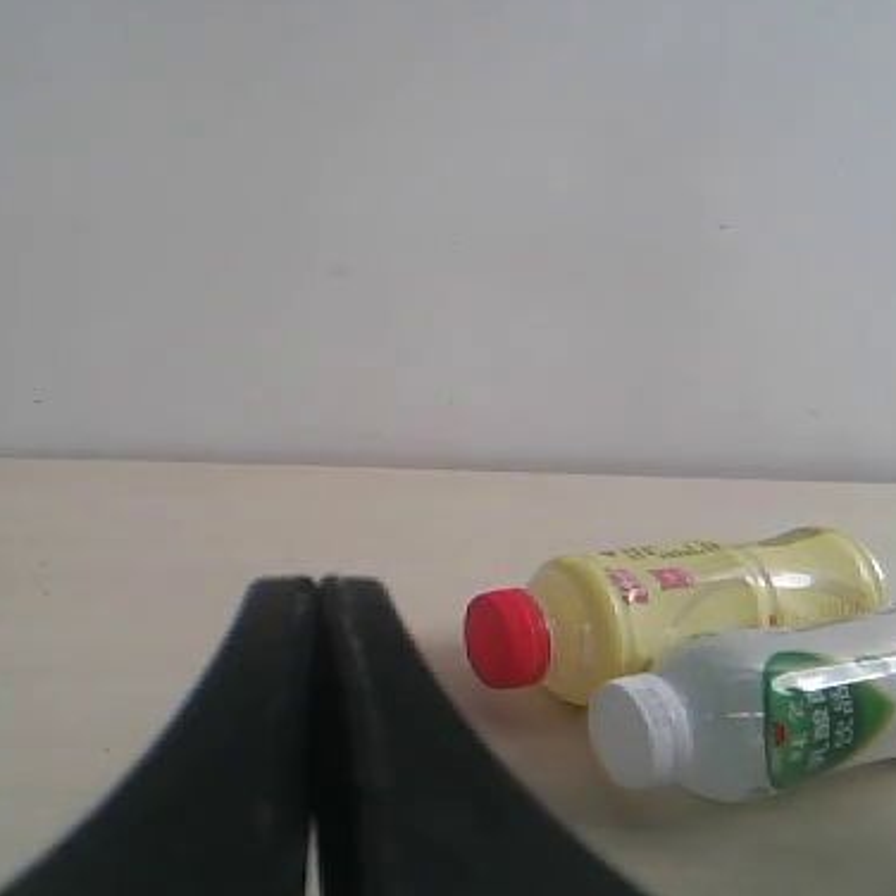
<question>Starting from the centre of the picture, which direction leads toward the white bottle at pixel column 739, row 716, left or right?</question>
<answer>right</answer>
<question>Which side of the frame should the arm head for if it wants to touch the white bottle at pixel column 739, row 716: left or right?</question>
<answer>right</answer>
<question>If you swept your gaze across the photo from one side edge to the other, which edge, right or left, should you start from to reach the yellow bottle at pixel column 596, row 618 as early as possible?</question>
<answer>right</answer>
